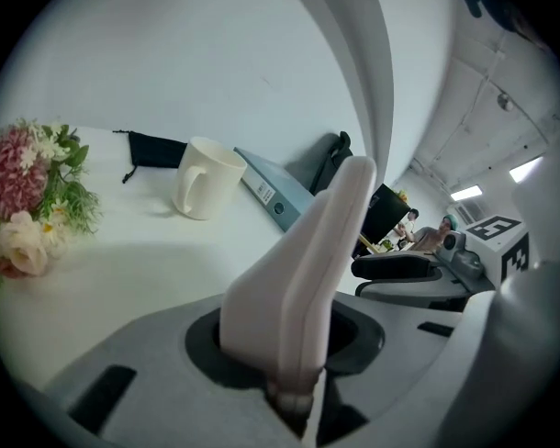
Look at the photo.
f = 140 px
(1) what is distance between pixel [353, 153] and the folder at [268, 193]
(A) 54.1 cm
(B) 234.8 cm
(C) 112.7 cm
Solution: (C) 112.7 cm
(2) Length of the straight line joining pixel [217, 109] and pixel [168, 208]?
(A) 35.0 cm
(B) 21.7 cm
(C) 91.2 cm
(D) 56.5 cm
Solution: (A) 35.0 cm
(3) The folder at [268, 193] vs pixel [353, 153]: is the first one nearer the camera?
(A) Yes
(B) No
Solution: (A) Yes
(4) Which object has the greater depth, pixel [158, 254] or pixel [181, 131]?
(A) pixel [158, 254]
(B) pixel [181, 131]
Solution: (B) pixel [181, 131]
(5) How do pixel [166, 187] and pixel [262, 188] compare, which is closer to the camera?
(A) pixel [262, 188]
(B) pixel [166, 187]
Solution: (B) pixel [166, 187]
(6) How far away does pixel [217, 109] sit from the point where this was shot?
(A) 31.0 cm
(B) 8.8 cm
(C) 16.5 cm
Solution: (A) 31.0 cm
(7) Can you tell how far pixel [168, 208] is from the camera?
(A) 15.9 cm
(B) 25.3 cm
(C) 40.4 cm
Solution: (A) 15.9 cm
